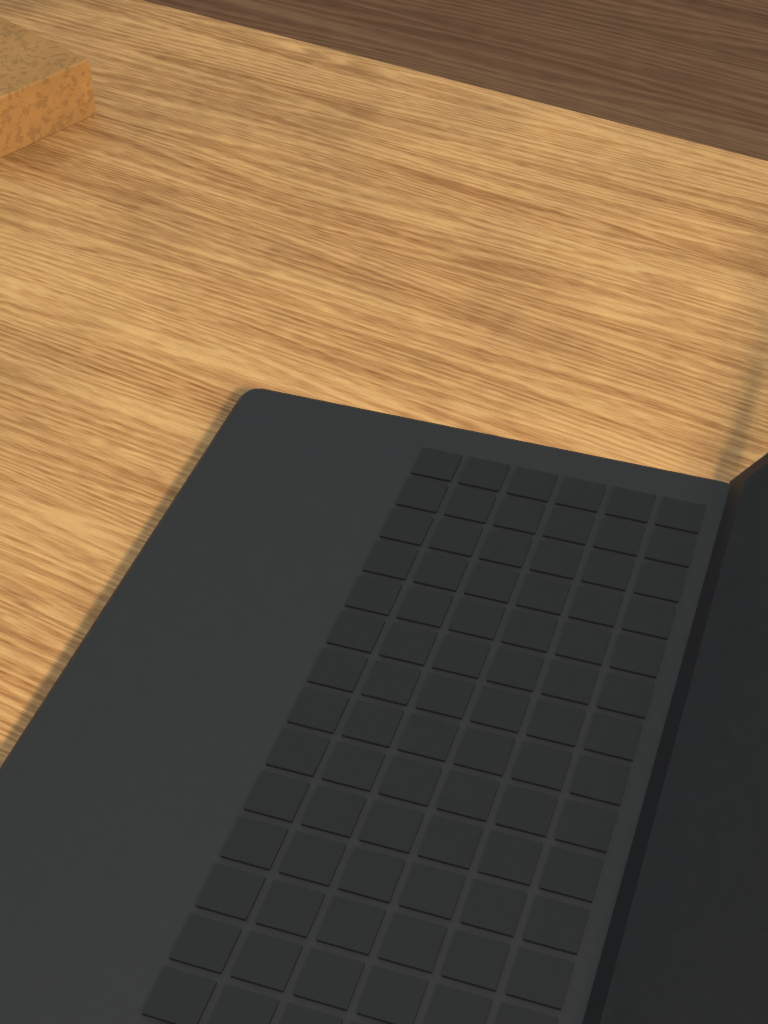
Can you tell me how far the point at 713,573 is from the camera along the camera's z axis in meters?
0.60

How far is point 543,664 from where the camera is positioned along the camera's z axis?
0.57 m

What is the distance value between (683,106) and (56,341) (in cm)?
157.0

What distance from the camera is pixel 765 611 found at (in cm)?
54.1

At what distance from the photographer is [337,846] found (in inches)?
20.28

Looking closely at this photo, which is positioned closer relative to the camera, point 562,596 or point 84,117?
point 562,596

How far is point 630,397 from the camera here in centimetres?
70.3

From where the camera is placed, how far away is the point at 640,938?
472 mm

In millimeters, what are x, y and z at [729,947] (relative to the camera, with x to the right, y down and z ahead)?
(88, 111, 430)

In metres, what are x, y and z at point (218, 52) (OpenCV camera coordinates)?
(-0.092, -0.256, 0.940)

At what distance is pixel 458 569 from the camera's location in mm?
607

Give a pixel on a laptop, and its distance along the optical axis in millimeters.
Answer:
[405,744], 546 millimeters

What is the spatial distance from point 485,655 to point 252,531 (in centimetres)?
10.5

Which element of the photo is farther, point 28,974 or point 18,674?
point 18,674

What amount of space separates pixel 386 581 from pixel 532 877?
0.443 ft

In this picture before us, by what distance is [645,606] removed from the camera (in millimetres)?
592

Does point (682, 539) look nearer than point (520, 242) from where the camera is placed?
Yes

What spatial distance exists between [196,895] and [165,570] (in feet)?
0.47
